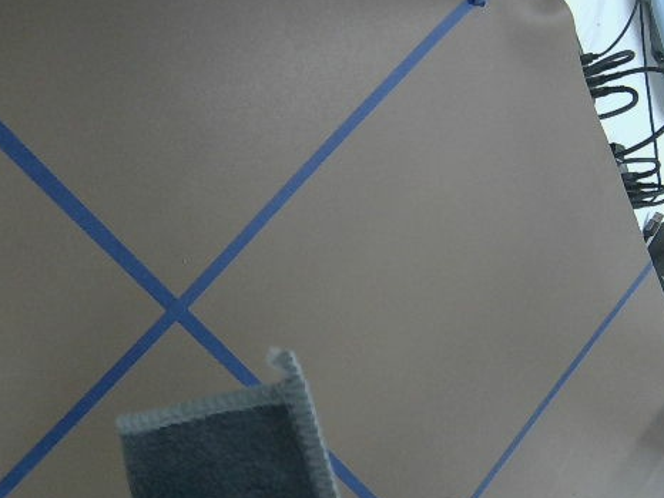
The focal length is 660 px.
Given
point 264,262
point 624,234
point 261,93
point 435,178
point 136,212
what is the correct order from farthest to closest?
point 624,234 > point 435,178 > point 264,262 > point 261,93 > point 136,212

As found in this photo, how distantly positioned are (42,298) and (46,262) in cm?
2.1

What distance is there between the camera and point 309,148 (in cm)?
45.4

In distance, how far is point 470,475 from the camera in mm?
658

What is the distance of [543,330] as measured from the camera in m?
0.67

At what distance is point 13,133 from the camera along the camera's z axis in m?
0.34

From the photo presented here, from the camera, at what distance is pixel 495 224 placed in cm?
58.8

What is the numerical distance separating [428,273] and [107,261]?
270 mm

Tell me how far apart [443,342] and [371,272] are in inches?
4.54

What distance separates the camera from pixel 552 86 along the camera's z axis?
58.6 centimetres

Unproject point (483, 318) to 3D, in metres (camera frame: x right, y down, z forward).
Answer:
(0.137, 0.062, 0.611)

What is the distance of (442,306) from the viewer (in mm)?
573

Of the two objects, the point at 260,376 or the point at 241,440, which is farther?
the point at 260,376

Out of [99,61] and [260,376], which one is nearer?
[99,61]

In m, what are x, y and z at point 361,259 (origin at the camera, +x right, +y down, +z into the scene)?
(0.022, 0.008, 0.507)

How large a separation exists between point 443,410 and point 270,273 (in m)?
0.24

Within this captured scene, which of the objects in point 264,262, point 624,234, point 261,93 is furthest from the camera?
point 624,234

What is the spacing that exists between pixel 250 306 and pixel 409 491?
265 millimetres

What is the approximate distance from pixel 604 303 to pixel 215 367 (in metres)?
0.46

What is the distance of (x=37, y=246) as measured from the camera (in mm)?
363

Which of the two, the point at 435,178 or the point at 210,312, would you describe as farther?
the point at 435,178

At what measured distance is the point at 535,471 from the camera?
724 mm

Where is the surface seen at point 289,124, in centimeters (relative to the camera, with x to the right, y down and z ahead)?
(-2.8, -8.3, 43.9)
